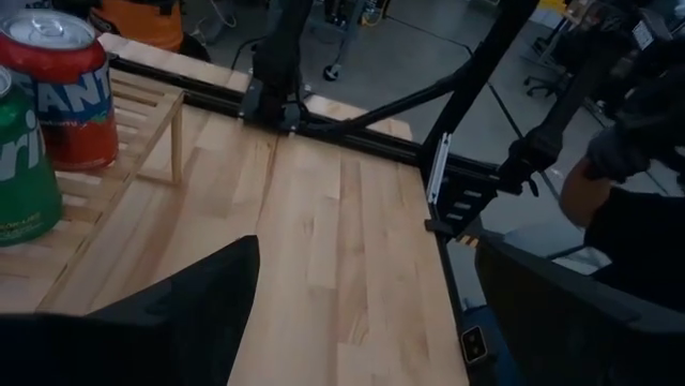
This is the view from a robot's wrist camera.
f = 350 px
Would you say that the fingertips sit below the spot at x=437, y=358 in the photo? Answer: no
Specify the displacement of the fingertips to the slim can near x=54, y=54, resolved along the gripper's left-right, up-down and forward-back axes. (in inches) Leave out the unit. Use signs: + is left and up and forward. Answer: 8.5, 2.6, 6.5
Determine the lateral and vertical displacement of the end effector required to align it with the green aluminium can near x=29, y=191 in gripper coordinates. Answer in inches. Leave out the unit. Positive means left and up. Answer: 8.8, -0.8
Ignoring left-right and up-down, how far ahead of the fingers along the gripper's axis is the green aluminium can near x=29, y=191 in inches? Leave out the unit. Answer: 4.8
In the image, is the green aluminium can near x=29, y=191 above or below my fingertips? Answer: above
